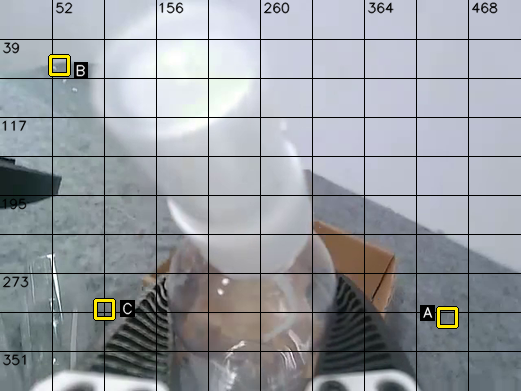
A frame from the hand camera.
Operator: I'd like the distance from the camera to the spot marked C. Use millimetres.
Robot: I'd say 288 mm.
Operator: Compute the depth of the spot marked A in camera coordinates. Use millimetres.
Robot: Roughly 360 mm.
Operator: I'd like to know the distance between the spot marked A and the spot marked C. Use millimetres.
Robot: Estimated: 314 mm.
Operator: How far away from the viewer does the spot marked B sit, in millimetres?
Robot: It's 723 mm away.
